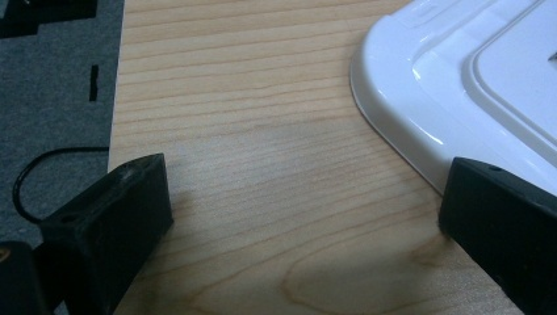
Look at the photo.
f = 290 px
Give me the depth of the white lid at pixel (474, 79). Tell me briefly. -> Estimated at 11.4 centimeters.
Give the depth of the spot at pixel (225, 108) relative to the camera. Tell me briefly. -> I'd estimate 11.8 centimeters.
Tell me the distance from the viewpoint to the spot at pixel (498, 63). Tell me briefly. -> 11.6 centimeters or so.
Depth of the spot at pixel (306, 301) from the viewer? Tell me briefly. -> The camera is 8.9 centimeters from the spot at pixel (306, 301).
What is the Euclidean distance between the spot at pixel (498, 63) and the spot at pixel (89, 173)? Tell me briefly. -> That's roughly 89.7 centimeters.
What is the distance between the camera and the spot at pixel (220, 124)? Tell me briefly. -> It's roughly 11.5 centimeters from the lens.
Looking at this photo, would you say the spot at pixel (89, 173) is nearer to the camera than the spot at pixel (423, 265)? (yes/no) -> No.
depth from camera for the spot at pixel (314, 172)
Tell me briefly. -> 10.7 centimeters from the camera.
